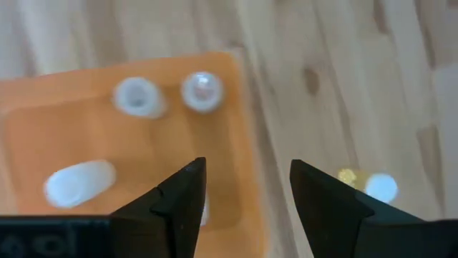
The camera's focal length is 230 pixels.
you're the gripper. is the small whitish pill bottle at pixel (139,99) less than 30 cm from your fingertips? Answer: yes
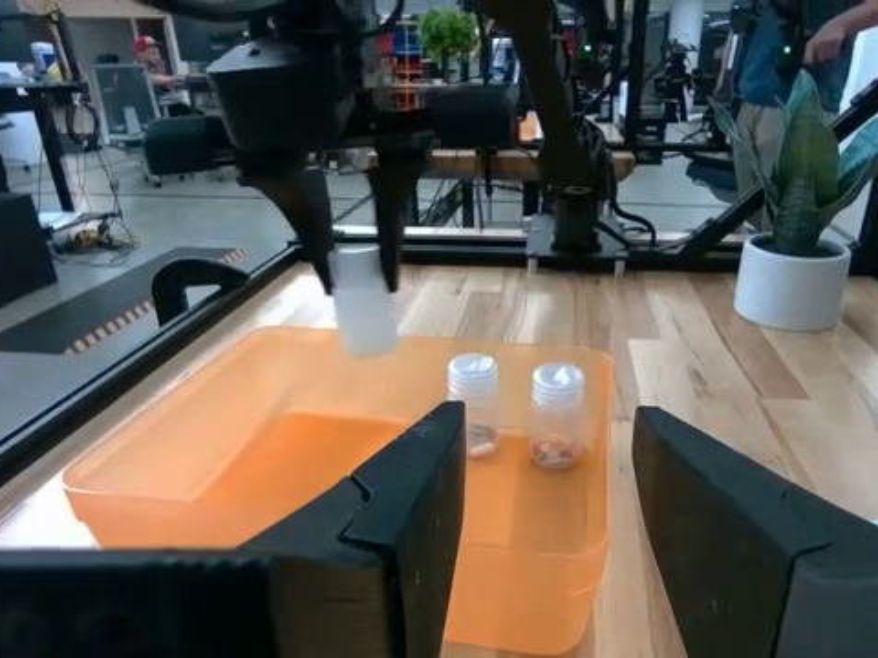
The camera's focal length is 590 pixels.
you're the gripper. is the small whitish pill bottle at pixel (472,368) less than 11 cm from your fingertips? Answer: no
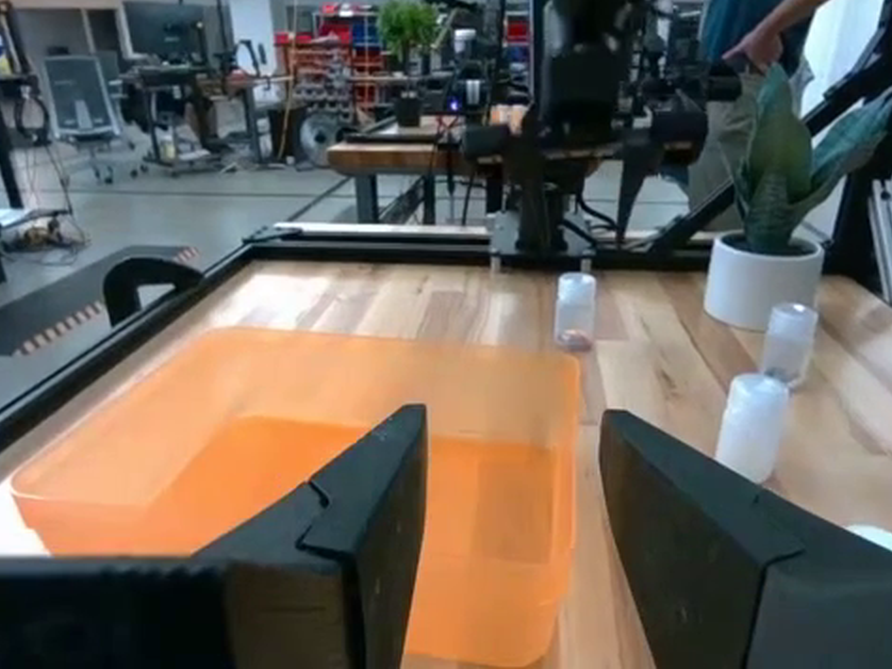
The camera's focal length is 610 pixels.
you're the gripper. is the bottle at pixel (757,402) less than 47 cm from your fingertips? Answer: yes
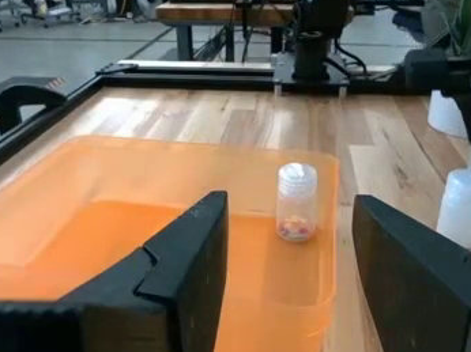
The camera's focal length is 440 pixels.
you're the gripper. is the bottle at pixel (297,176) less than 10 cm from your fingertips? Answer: no
